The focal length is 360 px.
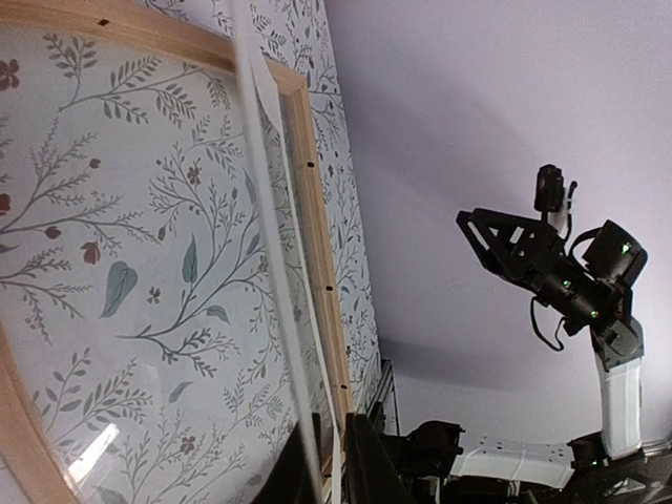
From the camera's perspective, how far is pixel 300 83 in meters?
0.341

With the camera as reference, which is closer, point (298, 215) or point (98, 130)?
point (98, 130)

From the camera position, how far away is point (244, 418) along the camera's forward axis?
25.8 centimetres

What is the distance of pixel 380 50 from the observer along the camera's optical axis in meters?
0.552

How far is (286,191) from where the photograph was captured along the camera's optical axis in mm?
353

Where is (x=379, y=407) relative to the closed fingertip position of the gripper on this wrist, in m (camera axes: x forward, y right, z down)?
(0.496, 0.083, 0.234)

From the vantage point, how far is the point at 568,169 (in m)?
0.495

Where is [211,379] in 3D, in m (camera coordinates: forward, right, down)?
(0.231, -0.085, 0.093)

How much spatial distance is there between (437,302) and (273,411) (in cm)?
42.0

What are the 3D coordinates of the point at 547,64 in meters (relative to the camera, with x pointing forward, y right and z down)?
(0.462, 0.352, -0.299)

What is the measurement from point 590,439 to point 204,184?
2.053 ft

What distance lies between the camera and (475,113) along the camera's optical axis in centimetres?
52.9

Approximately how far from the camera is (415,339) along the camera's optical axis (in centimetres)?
67.1

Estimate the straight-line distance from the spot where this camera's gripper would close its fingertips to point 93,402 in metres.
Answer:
0.134

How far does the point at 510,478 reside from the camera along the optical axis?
0.411 m

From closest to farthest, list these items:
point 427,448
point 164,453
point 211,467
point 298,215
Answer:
point 164,453 < point 211,467 < point 298,215 < point 427,448

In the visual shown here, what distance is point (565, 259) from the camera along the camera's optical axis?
0.345 m

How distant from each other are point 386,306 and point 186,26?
1.910ft

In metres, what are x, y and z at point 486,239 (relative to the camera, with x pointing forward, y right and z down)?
(0.335, 0.153, -0.007)

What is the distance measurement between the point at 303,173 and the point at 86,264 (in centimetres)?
24.2

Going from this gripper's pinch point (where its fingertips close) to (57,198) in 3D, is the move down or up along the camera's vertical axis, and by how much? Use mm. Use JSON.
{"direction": "up", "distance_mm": 75}

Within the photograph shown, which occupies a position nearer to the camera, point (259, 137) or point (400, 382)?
point (259, 137)

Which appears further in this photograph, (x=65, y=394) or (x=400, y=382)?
(x=400, y=382)

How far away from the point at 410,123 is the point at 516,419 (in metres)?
0.636

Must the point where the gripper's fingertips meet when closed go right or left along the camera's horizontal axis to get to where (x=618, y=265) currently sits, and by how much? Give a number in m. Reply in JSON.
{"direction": "right", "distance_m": 0.325}

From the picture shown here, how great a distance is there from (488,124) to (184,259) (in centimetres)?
51.2

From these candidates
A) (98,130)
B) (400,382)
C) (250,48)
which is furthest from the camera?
(400,382)
